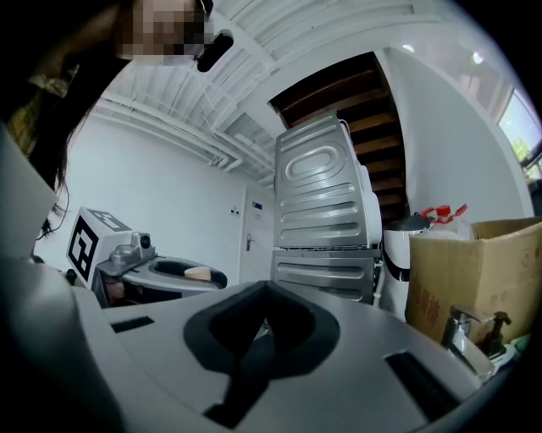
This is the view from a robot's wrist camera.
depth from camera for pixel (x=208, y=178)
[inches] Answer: 73.9 in
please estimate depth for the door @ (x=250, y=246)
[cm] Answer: 232.0 cm
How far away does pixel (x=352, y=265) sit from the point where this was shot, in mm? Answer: 433 mm
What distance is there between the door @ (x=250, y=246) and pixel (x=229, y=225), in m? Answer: 0.558 m
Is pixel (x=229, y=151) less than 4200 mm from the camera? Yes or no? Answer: yes
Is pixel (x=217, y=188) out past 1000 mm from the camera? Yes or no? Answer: yes
